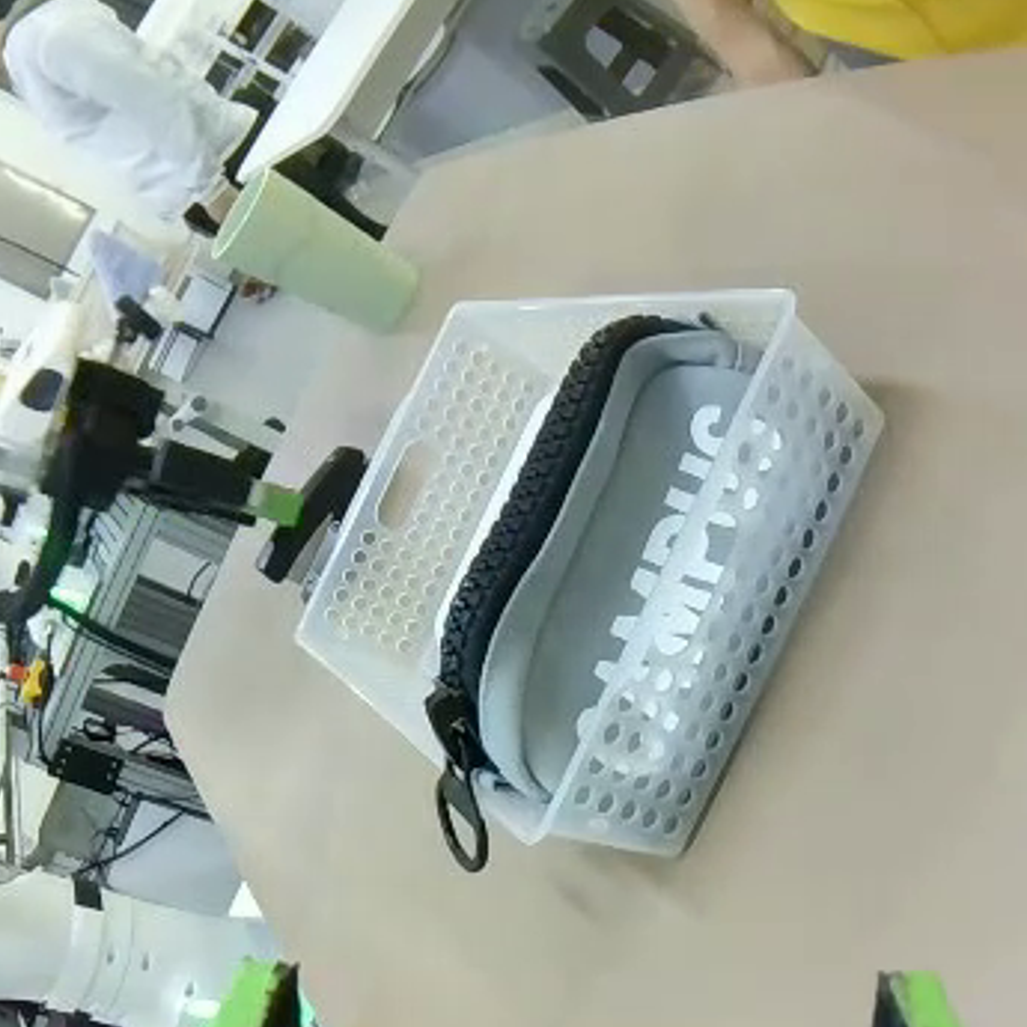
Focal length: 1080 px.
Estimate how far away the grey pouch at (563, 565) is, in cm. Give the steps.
Real size ≈ 21.8 cm
Opposite edges: (441, 830), (677, 322)
Size in the image = sqrt((677 - 441)^2 + (830 - 322)^2) = 560 px
Distance from the camera = focal length * real size / size in the image = 1080 * 21.8 / 560 = 42.0 cm
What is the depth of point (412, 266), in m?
0.882
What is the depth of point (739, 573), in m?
0.380
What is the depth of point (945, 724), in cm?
33.3
